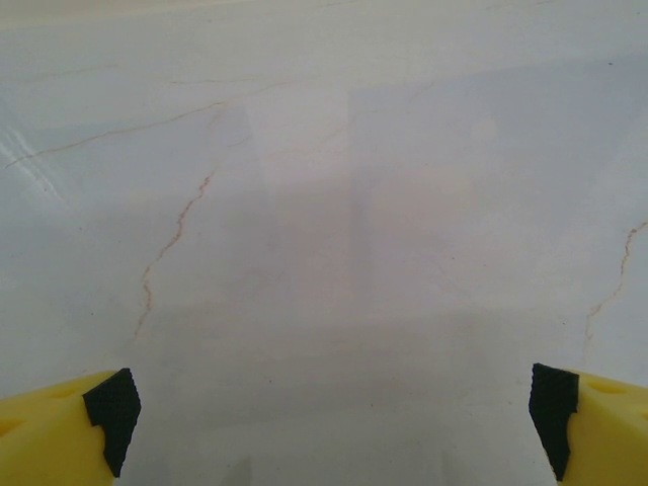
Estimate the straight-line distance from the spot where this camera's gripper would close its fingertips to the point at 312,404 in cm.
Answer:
5.6

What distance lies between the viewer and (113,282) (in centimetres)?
18.2

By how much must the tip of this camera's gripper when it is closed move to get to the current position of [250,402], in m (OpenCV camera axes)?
(-0.029, 0.024, 0.053)

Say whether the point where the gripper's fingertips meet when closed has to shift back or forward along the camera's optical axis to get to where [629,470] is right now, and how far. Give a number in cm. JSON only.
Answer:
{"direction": "back", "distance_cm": 2.9}

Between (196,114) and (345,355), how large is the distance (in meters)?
0.184

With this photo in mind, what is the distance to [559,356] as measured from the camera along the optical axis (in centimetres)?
14.8

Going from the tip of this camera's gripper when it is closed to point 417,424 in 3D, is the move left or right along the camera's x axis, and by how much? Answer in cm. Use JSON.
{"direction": "right", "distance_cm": 3.1}

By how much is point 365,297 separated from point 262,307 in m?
0.044

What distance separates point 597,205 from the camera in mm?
189

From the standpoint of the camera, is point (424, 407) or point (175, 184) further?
point (175, 184)

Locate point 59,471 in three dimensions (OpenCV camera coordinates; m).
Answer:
(-0.047, 0.041, 0.070)

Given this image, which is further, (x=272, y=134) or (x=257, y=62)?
(x=257, y=62)

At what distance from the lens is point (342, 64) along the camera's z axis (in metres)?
0.278

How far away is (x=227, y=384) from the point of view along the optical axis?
0.151m

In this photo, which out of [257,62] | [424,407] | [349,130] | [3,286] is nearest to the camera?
[424,407]

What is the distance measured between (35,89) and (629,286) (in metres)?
0.381

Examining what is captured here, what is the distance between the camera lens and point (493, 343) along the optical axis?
153 mm

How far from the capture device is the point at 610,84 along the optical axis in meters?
0.244

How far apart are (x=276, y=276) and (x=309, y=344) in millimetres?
35

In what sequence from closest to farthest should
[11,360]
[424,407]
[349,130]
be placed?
[424,407] → [11,360] → [349,130]

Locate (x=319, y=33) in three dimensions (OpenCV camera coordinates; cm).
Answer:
(-0.4, -16.1, 30.7)

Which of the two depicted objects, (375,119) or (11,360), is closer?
(11,360)

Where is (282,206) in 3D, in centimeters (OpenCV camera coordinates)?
(-2.1, -1.8, 20.2)

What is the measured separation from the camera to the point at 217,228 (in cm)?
19.7

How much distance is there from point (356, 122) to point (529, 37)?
0.154 meters

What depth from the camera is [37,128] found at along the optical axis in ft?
0.847

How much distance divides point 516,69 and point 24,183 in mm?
312
